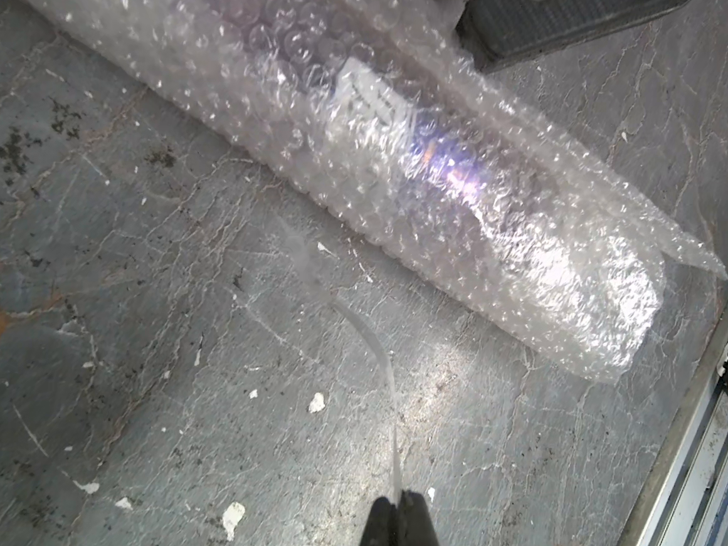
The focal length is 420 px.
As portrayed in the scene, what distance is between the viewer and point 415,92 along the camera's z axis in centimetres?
14.8

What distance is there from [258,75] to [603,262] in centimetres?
14.9

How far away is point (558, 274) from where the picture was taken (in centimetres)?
16.8

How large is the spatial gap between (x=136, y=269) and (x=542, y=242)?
0.520 ft

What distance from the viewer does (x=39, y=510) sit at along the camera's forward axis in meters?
0.148

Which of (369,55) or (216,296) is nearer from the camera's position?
(369,55)

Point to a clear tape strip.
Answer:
(386, 367)

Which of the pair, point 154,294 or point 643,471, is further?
point 643,471

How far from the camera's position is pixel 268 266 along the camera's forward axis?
18.7cm

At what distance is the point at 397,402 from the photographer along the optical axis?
0.199 metres

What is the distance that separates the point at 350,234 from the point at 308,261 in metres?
0.024

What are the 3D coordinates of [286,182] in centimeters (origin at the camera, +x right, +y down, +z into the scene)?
(-3.4, -3.8, 19.4)

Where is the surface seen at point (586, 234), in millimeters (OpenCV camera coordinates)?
(93, -15, 169)

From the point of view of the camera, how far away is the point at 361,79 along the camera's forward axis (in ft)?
0.475

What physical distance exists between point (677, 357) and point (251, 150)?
309 mm

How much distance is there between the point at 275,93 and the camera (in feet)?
0.469

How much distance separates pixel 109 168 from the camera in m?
0.170

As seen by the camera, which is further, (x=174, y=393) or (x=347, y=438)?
(x=347, y=438)
